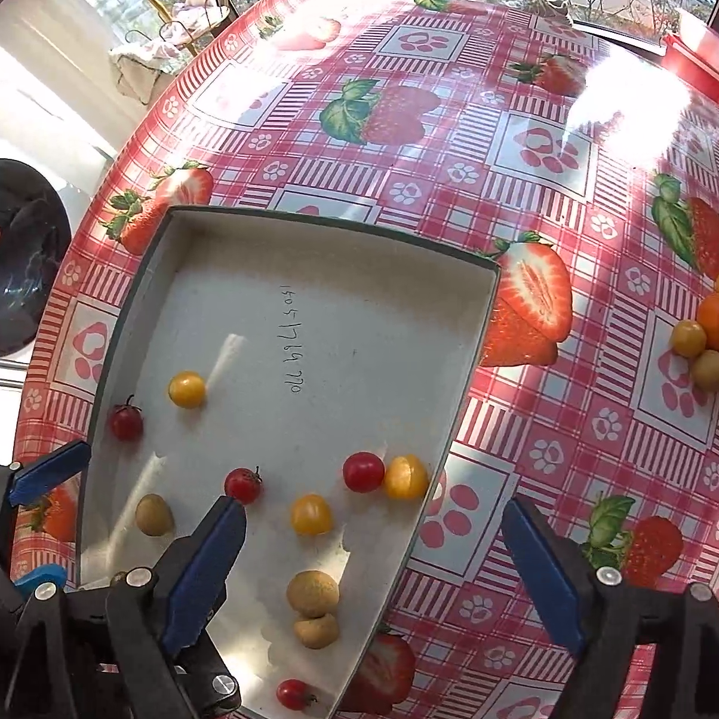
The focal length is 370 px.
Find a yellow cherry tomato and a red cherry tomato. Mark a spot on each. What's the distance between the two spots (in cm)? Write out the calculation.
Yellow cherry tomato: pixel (406, 476), depth ≈ 16.9 cm
Red cherry tomato: pixel (363, 470), depth ≈ 17.6 cm
Offset across the image ≈ 2.0 cm
Depth offset = 17.6 − 16.9 = 0.7 cm
Distance = √(offset across the image² + depth offset²) = √(2.0² + 0.7²) = 2.1 cm
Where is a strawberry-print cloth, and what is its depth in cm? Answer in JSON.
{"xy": [486, 163], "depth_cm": 19.7}
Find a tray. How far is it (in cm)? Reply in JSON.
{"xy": [393, 309], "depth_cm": 19.3}
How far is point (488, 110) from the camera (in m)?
0.200
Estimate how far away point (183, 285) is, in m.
0.219
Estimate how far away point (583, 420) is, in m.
0.178
